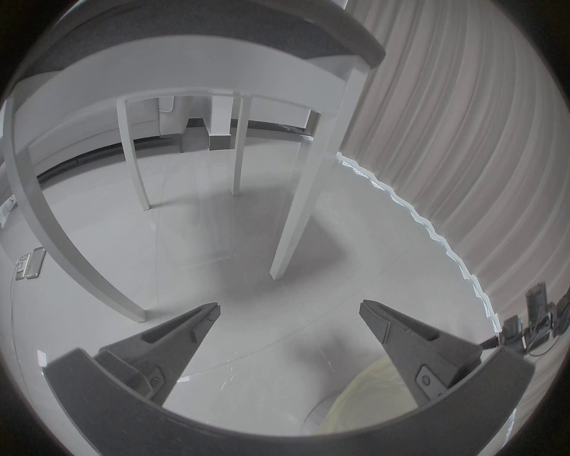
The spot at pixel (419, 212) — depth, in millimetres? 928 millimetres
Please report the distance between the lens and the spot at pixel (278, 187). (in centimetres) 69.6 centimetres
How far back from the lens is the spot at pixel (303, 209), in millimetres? 227 millimetres
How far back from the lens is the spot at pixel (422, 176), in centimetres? 86.8 centimetres
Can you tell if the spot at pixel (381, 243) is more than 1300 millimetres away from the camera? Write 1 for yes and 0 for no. 0
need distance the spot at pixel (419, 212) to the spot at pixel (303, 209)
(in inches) 47.5 inches
